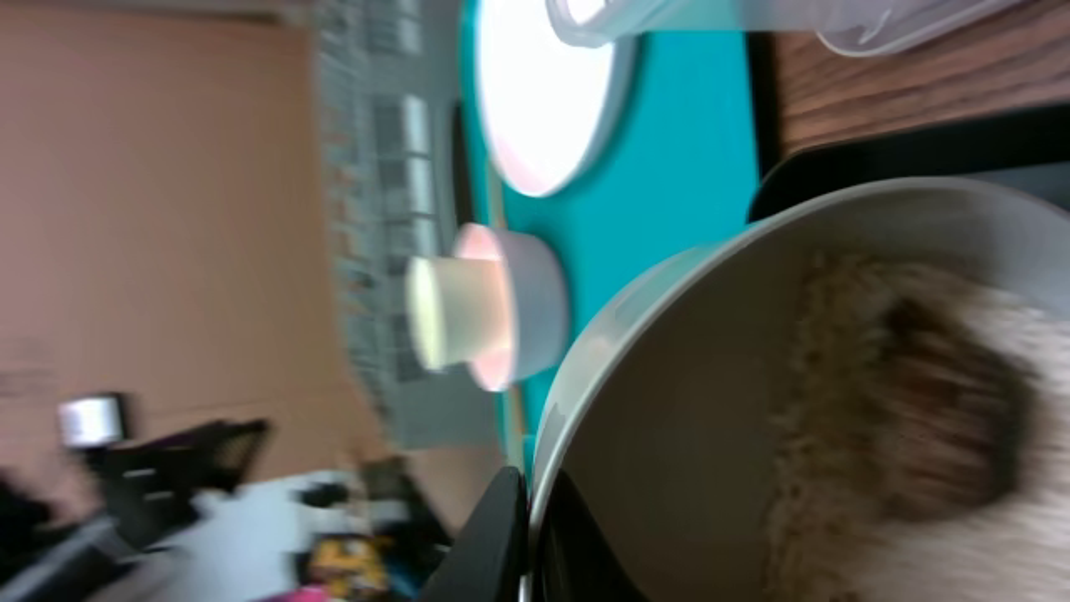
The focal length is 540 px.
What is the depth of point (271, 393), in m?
0.951
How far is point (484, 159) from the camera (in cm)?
46.5
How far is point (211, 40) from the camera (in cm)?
88.5
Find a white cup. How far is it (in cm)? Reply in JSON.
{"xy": [455, 286], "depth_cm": 34.4}
